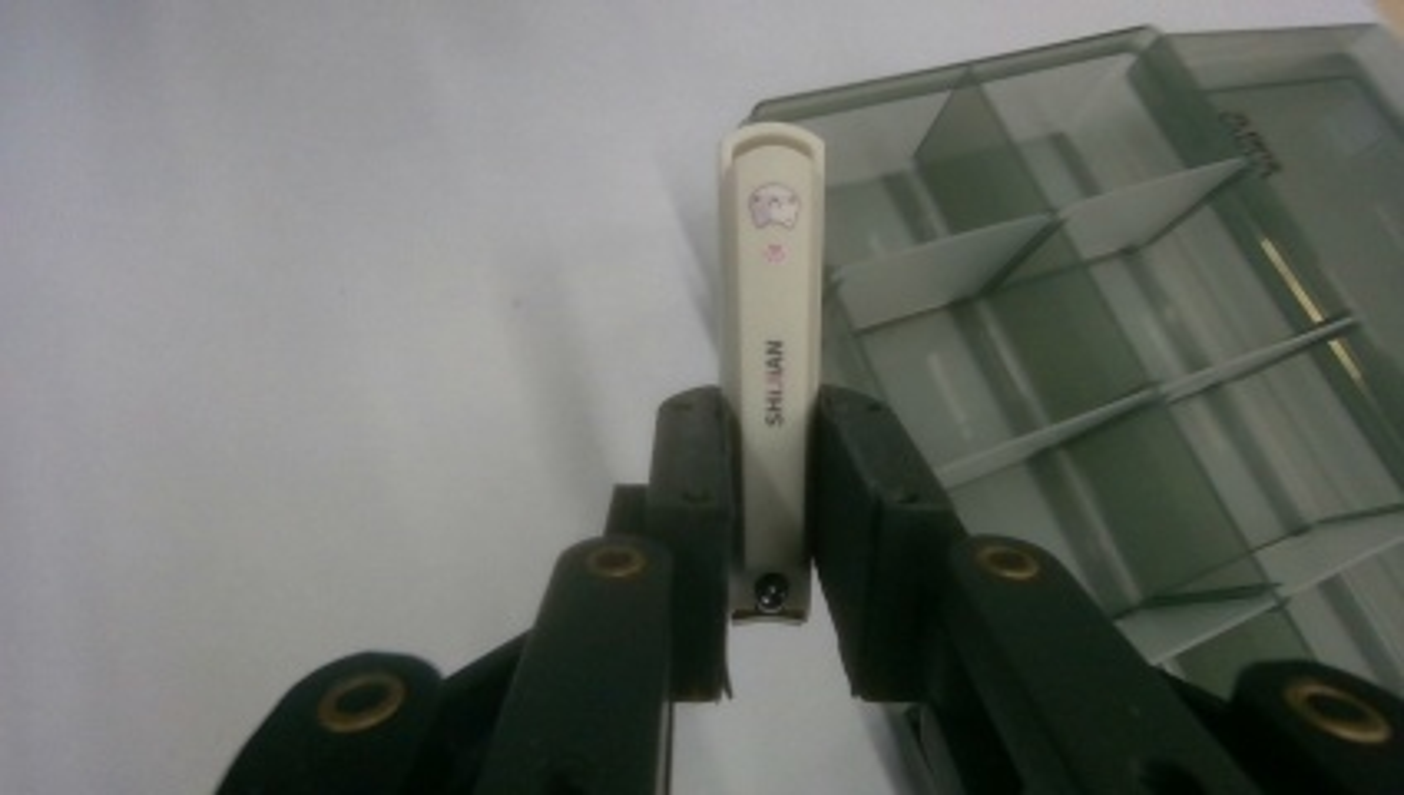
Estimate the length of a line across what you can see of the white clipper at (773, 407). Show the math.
Real span ~ 6.1 cm
Opposite edges: (773, 124), (773, 617)
Span in pixels = 617 - 124 = 493 px
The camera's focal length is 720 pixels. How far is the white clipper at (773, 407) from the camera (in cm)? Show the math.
Distance from the camera = focal length * real span / span in pixels = 720 * 6.1 / 493 = 8.9 cm
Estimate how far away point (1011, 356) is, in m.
0.204
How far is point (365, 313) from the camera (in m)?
0.183
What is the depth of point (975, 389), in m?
0.200
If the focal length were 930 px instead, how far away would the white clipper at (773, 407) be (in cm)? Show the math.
Distance from the camera = focal length * real span / span in pixels = 930 * 6.1 / 493 = 11.5 cm
